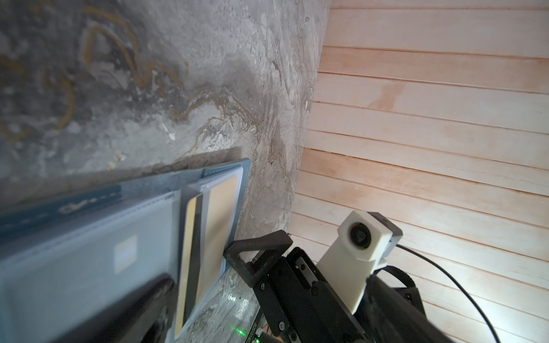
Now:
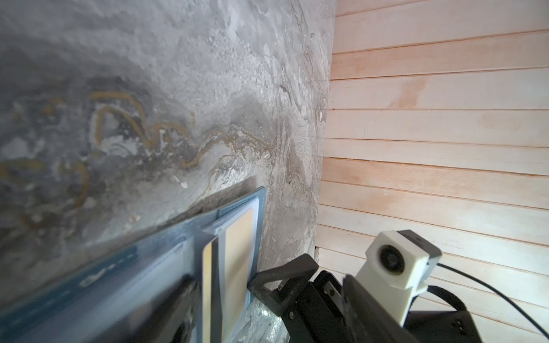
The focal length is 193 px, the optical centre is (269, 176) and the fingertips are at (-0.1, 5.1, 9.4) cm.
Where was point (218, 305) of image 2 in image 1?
[196, 260]
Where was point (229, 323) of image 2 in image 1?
[204, 284]
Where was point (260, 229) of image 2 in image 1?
[241, 201]
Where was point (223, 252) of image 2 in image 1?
[206, 210]
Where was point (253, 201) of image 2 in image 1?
[238, 169]
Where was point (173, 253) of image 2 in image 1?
[157, 199]
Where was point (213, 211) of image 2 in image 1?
[198, 169]
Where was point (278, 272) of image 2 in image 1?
[255, 242]
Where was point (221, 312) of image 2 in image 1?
[199, 268]
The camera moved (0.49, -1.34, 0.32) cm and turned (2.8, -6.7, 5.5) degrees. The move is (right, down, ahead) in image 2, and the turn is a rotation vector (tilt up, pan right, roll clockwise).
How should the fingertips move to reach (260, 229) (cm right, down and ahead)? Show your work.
Match in image 1: (241, 201)
Lens distortion: small, but non-square pixels can throw off triangulation
Estimated depth: about 16.6 cm
Right of the camera: about -0.7 cm
Down from the camera: about 4.3 cm
Offset = (right, down, depth) - fingertips = (-0.7, 4.3, 16.6) - (-0.1, 5.1, 9.4) = (-0.6, -0.8, 7.2) cm
Between the fingers? no
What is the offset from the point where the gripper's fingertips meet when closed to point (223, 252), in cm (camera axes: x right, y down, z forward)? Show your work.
Match in image 1: (206, 210)
Lens distortion: small, but non-square pixels can throw off triangulation
Estimated depth: about 11.0 cm
Right of the camera: about -2.6 cm
Down from the camera: about 4.0 cm
Offset = (right, down, depth) - fingertips = (-2.6, 4.0, 11.0) - (-0.1, 5.1, 9.4) = (-2.5, -1.1, 1.6) cm
Between the fingers? no
